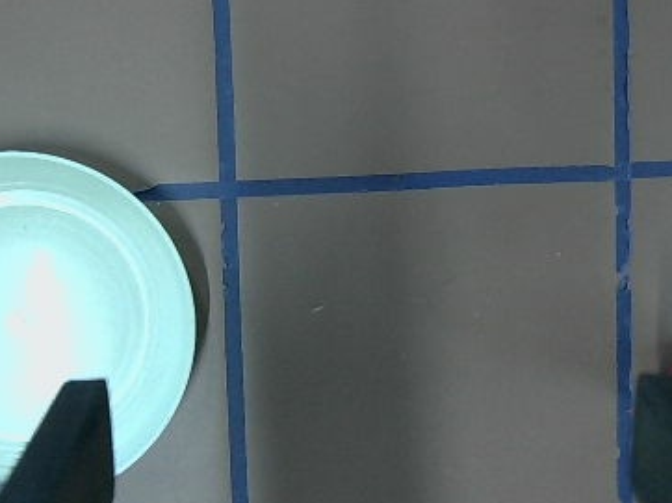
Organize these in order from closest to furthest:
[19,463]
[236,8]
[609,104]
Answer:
[19,463]
[236,8]
[609,104]

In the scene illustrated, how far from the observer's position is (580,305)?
53.8cm

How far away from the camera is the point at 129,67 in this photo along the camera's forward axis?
48.9 centimetres

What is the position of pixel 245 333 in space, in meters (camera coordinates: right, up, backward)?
(-0.053, -0.048, -0.518)

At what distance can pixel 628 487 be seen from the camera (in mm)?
557

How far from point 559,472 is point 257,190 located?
255mm

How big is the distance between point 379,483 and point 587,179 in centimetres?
22.3

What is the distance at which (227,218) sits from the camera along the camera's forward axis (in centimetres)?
50.7

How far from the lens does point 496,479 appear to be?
54.7 cm

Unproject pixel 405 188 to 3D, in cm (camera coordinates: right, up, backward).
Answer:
(4.1, 3.8, -51.7)

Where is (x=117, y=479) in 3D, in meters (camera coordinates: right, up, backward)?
(-0.129, -0.135, -0.521)

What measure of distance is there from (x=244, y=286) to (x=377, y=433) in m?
0.121

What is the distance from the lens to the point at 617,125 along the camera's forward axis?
1.725 feet

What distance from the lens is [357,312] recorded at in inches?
20.61

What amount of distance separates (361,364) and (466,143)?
5.77 inches

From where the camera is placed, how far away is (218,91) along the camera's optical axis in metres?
0.497

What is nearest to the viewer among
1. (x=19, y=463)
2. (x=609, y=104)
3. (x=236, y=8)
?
(x=19, y=463)

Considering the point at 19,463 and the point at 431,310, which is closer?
the point at 19,463

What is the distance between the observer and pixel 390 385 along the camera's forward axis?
20.92 inches

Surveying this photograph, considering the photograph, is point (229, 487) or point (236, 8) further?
point (229, 487)

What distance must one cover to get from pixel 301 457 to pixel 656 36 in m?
0.332

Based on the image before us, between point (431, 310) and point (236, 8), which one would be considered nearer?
point (236, 8)

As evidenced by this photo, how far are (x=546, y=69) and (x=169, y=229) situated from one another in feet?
0.797
